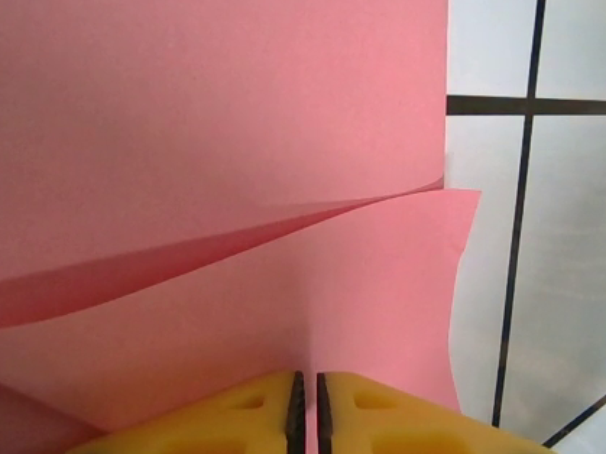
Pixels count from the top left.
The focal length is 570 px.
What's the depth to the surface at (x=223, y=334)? 85 millimetres.
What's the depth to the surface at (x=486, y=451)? 67 millimetres.
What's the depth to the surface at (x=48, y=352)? 69 millimetres.
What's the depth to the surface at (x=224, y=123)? 78 millimetres.
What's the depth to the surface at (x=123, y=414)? 77 millimetres.
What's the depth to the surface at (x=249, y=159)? 82 millimetres.
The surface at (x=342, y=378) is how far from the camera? 87 millimetres.
